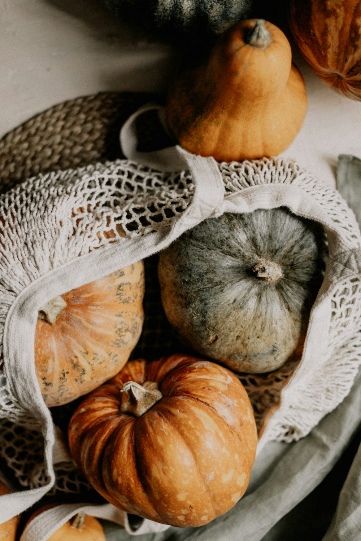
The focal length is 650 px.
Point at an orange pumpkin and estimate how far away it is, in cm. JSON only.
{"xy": [168, 439], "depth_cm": 56.0}
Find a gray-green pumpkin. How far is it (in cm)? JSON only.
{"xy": [244, 287], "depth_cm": 60.5}
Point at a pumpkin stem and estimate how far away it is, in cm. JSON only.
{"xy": [139, 397], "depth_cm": 59.0}
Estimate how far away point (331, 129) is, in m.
0.700
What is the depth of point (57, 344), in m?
0.584
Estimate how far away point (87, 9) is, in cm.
67.2
